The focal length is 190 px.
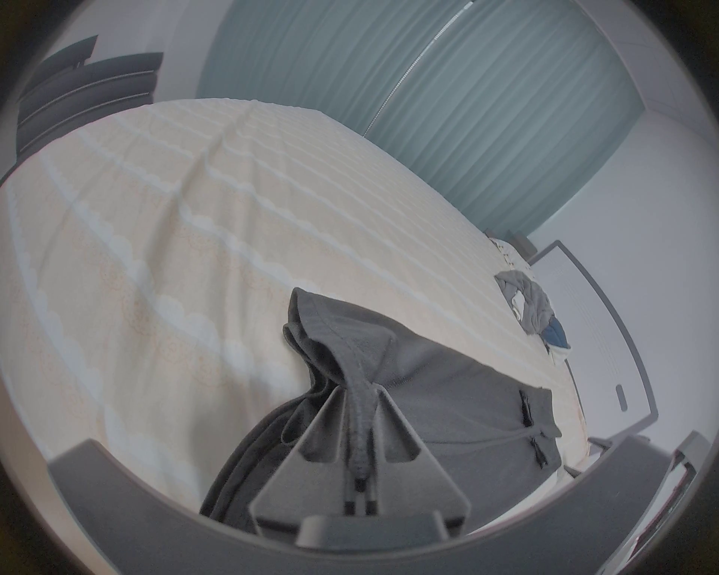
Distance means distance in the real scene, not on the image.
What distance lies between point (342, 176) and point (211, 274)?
0.328 meters

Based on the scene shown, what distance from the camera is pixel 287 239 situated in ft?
0.586

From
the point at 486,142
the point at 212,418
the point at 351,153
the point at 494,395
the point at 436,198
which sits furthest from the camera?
the point at 486,142

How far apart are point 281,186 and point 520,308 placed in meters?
0.713

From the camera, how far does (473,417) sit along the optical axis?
0.160 m

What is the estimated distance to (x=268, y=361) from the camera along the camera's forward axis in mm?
108

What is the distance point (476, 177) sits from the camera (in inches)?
48.72

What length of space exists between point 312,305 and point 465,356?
0.186 metres

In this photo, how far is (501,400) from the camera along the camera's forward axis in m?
0.203

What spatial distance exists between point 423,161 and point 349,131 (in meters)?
0.659

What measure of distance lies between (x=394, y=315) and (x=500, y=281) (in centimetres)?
61.9

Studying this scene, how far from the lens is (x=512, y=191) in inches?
48.29

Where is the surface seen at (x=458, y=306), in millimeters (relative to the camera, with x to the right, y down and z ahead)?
(170, 32, 303)

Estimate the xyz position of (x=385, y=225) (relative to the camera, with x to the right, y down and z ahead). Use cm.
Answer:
(4.8, -10.8, 32.3)

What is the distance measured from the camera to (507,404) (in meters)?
0.204

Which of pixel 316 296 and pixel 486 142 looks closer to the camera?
pixel 316 296

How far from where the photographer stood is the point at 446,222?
0.649 metres

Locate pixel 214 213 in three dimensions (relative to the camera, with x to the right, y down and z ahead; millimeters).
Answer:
(-131, -68, 145)

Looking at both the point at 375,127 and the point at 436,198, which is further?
the point at 375,127

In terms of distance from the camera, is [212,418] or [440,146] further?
[440,146]

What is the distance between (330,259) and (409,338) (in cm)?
10.9

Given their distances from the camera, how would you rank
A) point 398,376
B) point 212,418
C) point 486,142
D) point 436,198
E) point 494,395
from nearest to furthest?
point 212,418 < point 398,376 < point 494,395 < point 436,198 < point 486,142

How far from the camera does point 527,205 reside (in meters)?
1.267
